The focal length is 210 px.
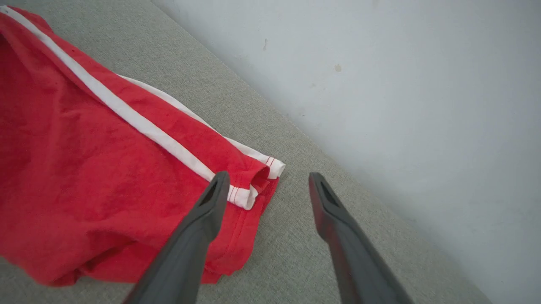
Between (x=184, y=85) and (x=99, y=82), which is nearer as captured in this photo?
(x=99, y=82)

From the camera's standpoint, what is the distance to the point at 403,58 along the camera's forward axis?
234 mm

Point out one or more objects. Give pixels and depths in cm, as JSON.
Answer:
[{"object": "garment", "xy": [84, 168], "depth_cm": 16.9}]

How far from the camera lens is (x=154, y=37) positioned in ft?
0.97

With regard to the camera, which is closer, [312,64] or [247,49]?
[312,64]

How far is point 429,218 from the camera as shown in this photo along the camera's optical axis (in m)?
0.36

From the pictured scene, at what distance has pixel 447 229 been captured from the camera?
350 millimetres

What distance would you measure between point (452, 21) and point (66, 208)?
36.3 cm

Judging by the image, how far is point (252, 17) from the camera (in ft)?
1.05

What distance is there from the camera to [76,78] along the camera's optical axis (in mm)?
187

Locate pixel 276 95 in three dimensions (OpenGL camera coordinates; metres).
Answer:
(0.015, 0.106, -0.395)

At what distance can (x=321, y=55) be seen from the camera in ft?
0.96

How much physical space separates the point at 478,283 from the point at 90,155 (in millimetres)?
636

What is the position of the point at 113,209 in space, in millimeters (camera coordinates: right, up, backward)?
(-120, -44, -160)

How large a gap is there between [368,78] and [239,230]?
246 mm

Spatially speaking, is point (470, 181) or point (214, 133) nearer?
point (214, 133)

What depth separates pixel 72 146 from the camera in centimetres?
17.1

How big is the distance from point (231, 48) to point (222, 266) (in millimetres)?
361
